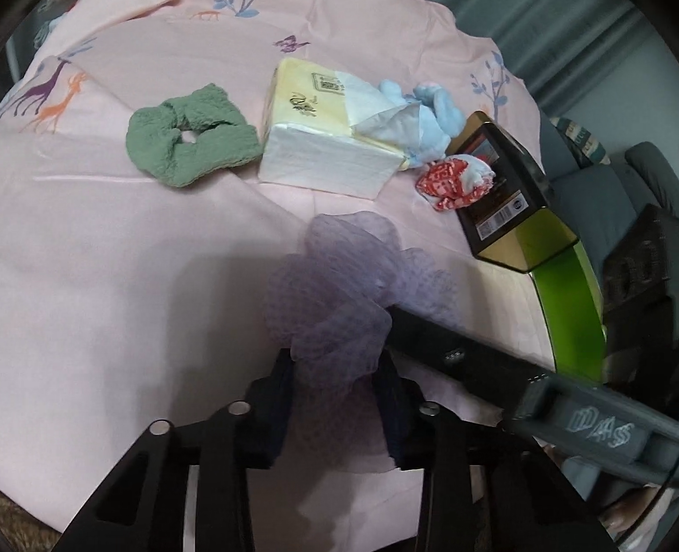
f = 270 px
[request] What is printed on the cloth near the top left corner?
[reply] It has giraffe figures printed on it, in purple and orange.
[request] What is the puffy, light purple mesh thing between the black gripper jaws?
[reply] It looks like a mesh bath pouf, the kind used for washing.
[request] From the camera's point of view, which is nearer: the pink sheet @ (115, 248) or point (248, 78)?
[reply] the pink sheet @ (115, 248)
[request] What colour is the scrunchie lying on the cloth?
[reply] Muted green
